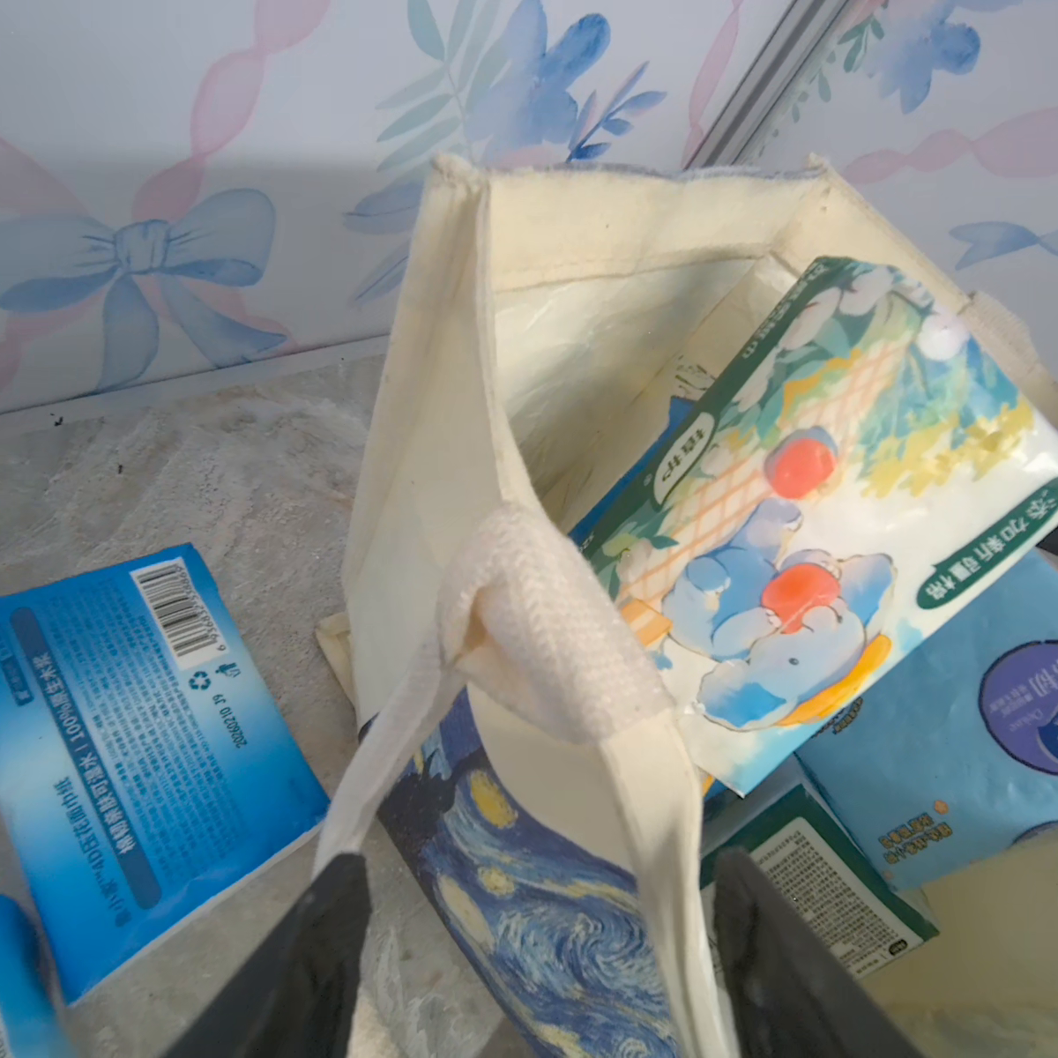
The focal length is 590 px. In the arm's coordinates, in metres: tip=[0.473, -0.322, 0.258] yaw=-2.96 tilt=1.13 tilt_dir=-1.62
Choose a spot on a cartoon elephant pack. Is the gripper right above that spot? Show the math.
Cartoon elephant pack: at (838, 513)
Spot straight below the gripper: (313, 941)
Offset right in the picture ≈ 0.072 m
Offset up in the picture ≈ 0.077 m
Picture right, in the arm's axes = (cos(yaw), sin(yaw)) = (cos(-2.96), sin(-2.96)) = (-0.984, -0.181)
Picture up, in the arm's axes = (-sin(yaw), cos(yaw)) = (0.181, -0.984)
Move = offset right * picture right + offset up * picture up = 0.072 * (-0.984, -0.181) + 0.077 * (0.181, -0.984) = (-0.057, -0.089) m
Target = tip + move = (0.473, -0.322) + (-0.057, -0.089) = (0.416, -0.411) m
Distance to move = sqrt((-0.057)^2 + (-0.089)^2) = 0.106 m
Lined up (within 0.02 m)? 0.106 >= 0.02, so no
